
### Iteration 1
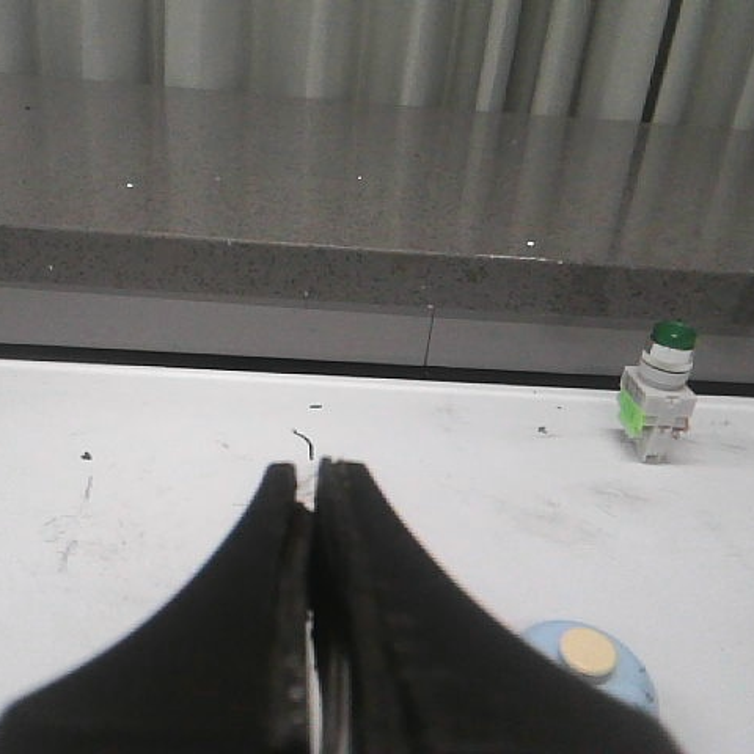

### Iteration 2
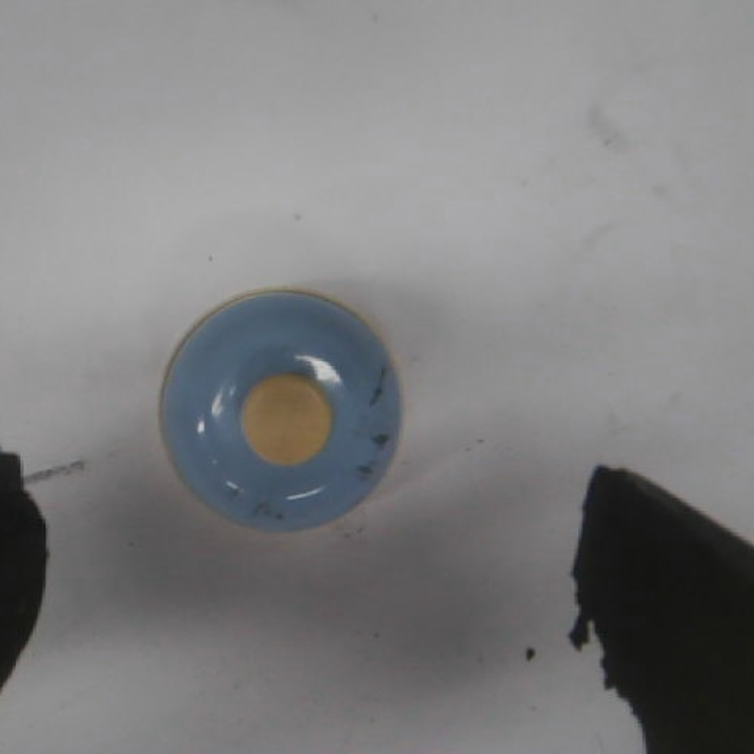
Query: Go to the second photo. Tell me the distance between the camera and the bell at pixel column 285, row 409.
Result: I'd say 16.8 cm.
